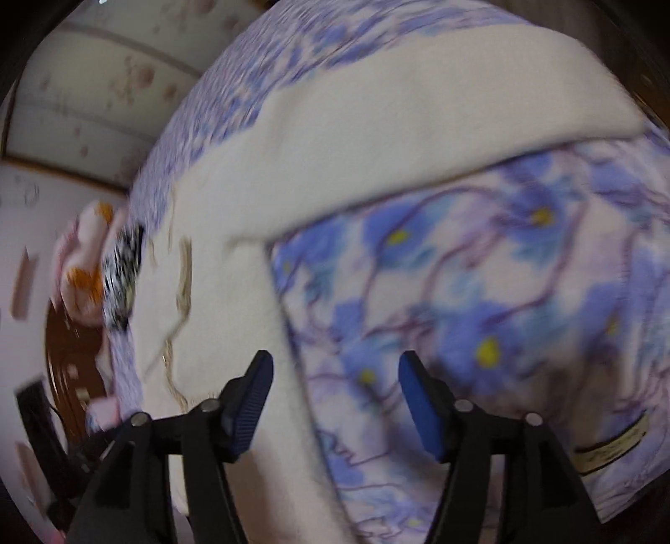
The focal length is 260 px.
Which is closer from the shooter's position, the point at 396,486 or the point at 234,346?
the point at 396,486

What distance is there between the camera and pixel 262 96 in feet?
1.133

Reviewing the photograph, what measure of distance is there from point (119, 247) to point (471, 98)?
0.885 m

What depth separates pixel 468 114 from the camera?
0.495 ft

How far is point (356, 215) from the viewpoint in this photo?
0.657 ft

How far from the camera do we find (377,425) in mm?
166

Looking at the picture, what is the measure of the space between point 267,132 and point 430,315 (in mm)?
312

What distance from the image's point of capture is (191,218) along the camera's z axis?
1.249ft

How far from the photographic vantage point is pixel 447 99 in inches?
6.35

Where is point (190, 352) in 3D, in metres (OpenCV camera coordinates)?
(-0.212, 0.095, 0.325)

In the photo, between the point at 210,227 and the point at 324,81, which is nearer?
the point at 324,81

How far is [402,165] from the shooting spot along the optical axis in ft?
0.593

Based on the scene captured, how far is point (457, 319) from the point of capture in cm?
14.6

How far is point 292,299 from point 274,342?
0.045 metres

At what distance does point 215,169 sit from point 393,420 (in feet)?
1.388

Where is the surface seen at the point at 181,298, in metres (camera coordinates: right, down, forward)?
(-0.247, 0.017, 0.360)
